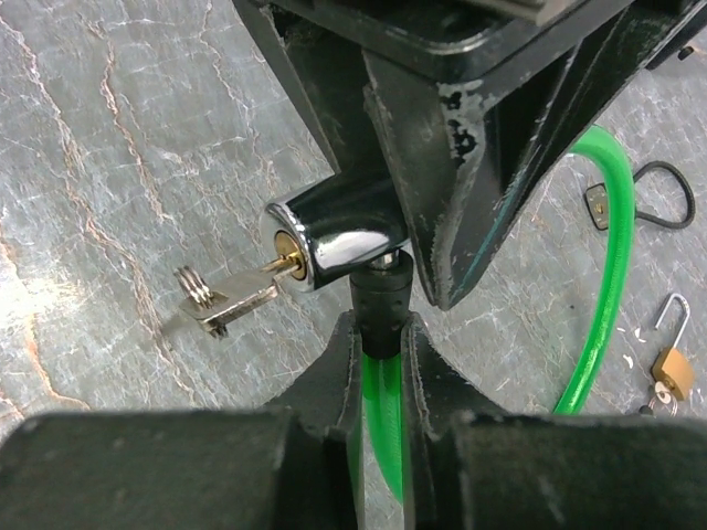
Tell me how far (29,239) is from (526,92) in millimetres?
212

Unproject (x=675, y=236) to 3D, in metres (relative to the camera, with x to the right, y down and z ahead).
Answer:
(0.271, -0.024, 0.380)

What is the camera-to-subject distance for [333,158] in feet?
0.386

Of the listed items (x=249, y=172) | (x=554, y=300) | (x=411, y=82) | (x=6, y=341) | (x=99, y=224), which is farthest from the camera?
(x=554, y=300)

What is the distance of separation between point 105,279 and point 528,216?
0.256 meters

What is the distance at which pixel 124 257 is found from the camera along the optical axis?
22.2cm

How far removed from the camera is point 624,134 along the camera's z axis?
39.2cm

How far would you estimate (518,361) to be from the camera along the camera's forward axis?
28.6 centimetres

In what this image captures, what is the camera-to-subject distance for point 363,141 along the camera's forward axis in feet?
0.384

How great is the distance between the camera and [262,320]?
0.236 m

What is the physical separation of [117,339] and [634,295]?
338 millimetres

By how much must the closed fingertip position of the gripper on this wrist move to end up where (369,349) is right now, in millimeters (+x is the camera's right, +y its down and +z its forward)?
(-7, 2, -40)

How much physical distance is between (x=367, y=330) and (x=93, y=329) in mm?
144

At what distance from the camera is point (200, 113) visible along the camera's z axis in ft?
0.835

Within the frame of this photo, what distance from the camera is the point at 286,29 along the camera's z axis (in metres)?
0.096

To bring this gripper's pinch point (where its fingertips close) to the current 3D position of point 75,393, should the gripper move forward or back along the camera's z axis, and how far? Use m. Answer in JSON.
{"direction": "forward", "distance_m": 0.052}

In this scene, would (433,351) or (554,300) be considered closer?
(433,351)

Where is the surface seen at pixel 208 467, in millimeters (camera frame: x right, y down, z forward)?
(-10, 14, 32)

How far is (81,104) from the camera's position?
0.234 m

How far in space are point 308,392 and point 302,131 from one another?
21.4cm

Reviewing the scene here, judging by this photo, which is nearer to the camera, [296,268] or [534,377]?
[296,268]

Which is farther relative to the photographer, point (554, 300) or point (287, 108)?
point (554, 300)

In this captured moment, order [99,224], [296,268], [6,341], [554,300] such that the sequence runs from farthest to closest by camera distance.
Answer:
[554,300]
[99,224]
[6,341]
[296,268]

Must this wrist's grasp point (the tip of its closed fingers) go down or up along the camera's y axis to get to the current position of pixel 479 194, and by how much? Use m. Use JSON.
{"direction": "up", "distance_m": 0.032}

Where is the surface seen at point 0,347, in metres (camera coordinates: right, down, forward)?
(-0.138, 0.032, 0.196)

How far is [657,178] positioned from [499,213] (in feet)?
1.214

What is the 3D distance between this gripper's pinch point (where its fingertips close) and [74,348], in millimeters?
138
